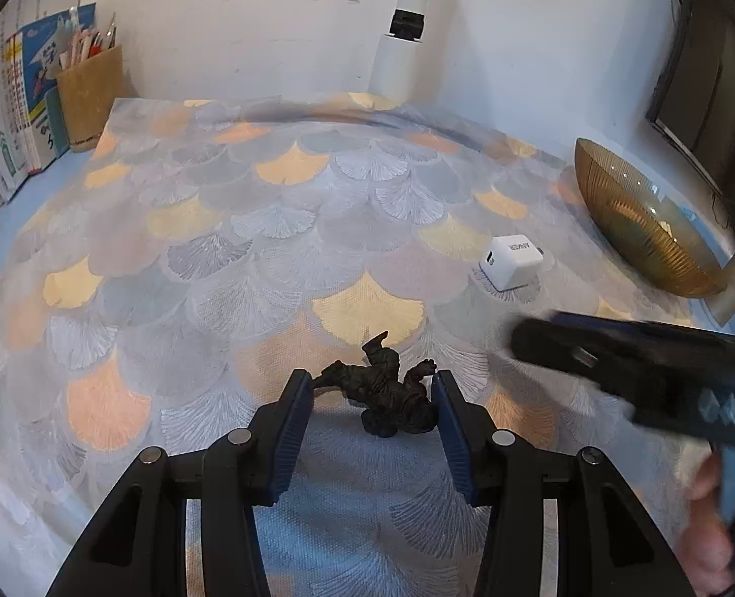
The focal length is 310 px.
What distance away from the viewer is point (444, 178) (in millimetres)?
241

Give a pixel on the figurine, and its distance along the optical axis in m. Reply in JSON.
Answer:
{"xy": [383, 395], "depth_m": 0.110}

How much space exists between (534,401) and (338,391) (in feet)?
0.325

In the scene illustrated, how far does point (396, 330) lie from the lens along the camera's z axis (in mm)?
151

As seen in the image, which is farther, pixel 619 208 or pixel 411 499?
pixel 619 208

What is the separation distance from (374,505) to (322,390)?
0.052 metres

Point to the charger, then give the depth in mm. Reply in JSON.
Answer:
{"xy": [513, 262], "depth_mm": 168}

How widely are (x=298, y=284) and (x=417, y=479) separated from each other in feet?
0.357

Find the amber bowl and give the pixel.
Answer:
[642,227]

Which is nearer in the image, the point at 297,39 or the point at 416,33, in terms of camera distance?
the point at 416,33

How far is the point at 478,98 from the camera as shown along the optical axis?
33.1 cm

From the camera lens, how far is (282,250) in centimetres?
17.1

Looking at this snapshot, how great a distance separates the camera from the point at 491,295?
179mm

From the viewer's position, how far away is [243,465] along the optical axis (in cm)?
6.5

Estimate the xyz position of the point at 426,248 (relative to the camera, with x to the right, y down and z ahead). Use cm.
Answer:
(3.8, -3.2, 19.5)

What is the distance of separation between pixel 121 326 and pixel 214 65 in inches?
13.65

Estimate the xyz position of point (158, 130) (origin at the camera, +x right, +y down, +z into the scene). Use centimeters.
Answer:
(-22.6, -18.1, 24.4)

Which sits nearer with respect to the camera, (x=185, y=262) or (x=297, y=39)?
(x=185, y=262)

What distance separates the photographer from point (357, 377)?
111 mm

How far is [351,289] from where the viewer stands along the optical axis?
0.162 m
